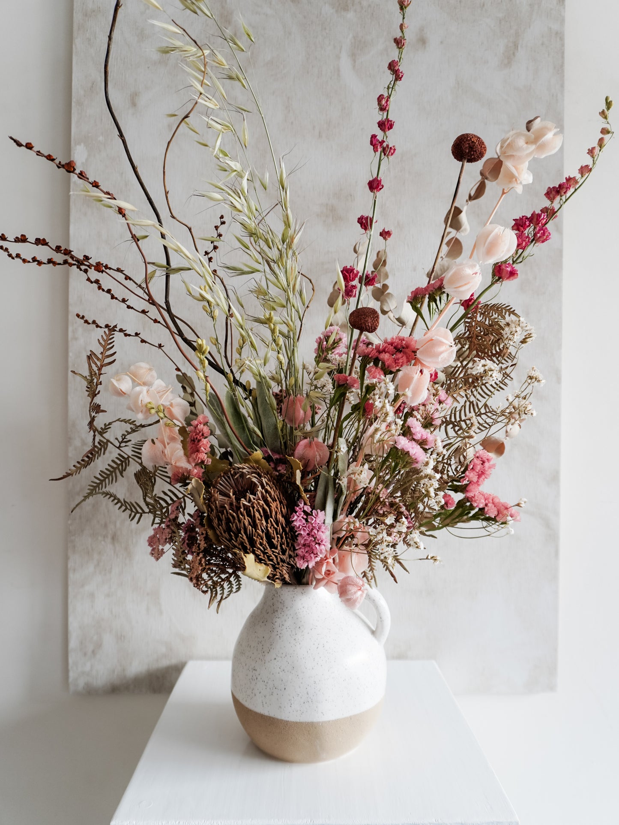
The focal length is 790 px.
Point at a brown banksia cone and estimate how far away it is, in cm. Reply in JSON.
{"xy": [253, 518], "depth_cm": 75.2}
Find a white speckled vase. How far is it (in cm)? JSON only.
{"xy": [309, 672], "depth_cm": 80.2}
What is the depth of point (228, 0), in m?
1.027
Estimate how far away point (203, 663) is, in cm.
104.6
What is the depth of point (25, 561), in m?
1.072
